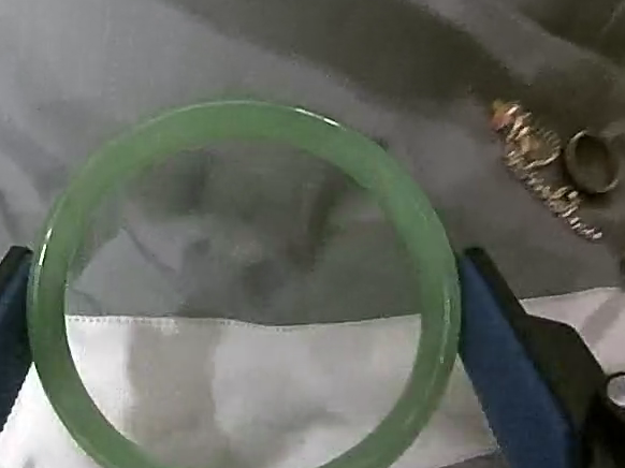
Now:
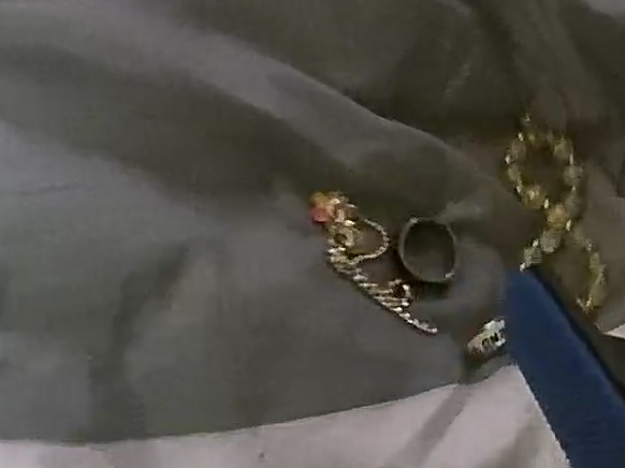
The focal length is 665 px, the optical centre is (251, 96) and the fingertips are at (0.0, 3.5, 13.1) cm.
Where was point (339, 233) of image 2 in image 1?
[516, 139]
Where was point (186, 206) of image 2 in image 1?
[377, 107]
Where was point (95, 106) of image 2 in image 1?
[291, 12]
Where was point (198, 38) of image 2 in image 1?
out of view
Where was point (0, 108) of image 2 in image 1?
[199, 12]
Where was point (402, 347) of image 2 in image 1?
[569, 248]
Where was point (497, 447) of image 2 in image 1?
out of view
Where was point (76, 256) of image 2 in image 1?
[275, 147]
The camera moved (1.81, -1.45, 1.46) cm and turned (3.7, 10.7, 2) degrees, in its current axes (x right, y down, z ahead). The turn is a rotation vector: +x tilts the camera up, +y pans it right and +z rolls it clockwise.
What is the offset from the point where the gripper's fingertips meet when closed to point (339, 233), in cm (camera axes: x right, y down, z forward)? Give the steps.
Match in image 1: (516, 139)
Lens distortion: large, but it has little effect on this depth
With the camera's turn undone = (516, 139) rotated by (-3.7, -10.7, -2) degrees = (384, 172)
Shift in y = 172 - 233 = -61 px
Pixels from centre = 172 - 96 = 76 px
Depth = (focal length * move down - pixels from centre * move ahead) / shift = (665 * (-1.45) - 76 * 1.46) / (-61) = (-964.25 - 110.96) / (-61) = -1075.21 / (-61) = 17.6 cm
Right of the camera = (x - centre x) * depth / focal length = (339 - 251) * 17.6 / 665 = 2.3 cm
Down from the camera = (y - centre y) * depth / focal length = (233 - 96) * 17.6 / 665 = 3.6 cm
Offset = (right, down, depth) - fingertips = (2.3, 3.6, 17.6) - (0.0, 3.5, 13.1) = (2.3, 0.1, 4.5) cm
Between the fingers? no
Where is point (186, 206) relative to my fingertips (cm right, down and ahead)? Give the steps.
Match in image 1: (377, 107)
Lens distortion: small
With the camera's turn undone = (377, 107) rotated by (-3.7, -10.7, -2) degrees = (253, 147)
Shift in x = 253 - 186 = 67 px
Pixels from centre = 253 - 251 = 2 px
Depth = (focal length * move right - pixels from centre * move ahead) / shift = (665 * 1.81 - 2 * 1.46) / 67 = (1203.65 - 2.92) / 67 = 1200.73 / 67 = 17.9 cm
Right of the camera = (x - centre x) * depth / focal length = (186 - 251) * 17.9 / 665 = -1.7 cm
Down from the camera = (y - centre y) * depth / focal length = (206 - 96) * 17.9 / 665 = 3.0 cm
Offset = (right, down, depth) - fingertips = (-1.7, 3.0, 17.9) - (0.0, 3.5, 13.1) = (-1.7, -0.5, 4.8) cm
Between the fingers? no
